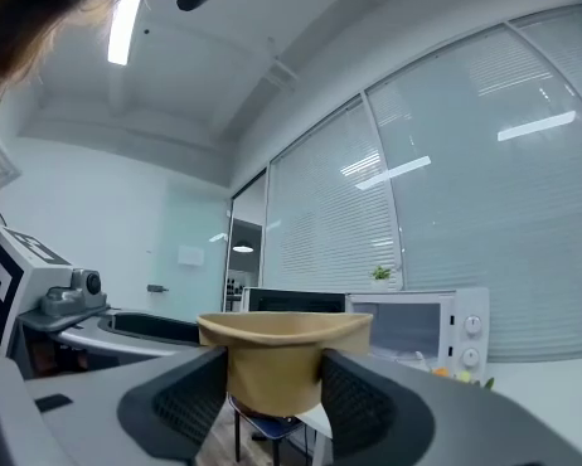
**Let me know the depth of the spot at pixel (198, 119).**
Roughly 243.0 cm.

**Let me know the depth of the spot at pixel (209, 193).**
Roughly 236.3 cm.

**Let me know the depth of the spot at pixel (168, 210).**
Roughly 195.5 cm.

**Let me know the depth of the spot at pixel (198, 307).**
Roughly 188.2 cm.

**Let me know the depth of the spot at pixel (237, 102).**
Roughly 216.0 cm.

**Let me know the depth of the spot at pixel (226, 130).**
Roughly 265.1 cm.

